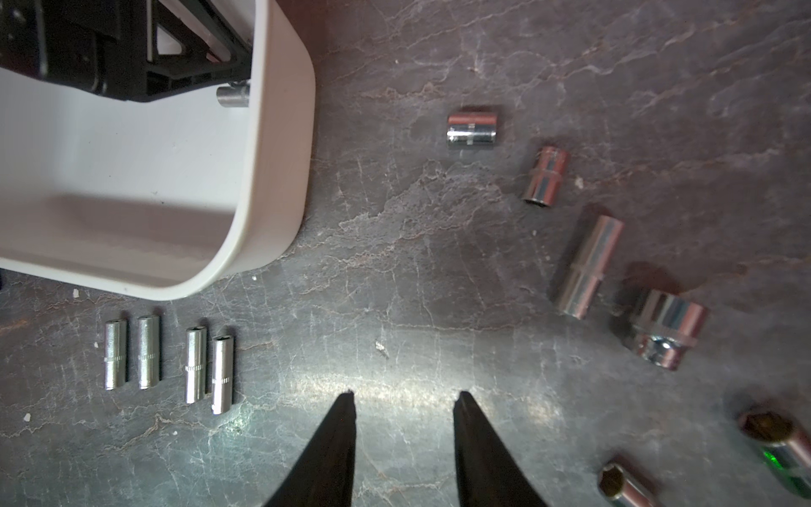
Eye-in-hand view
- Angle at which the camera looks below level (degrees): 78
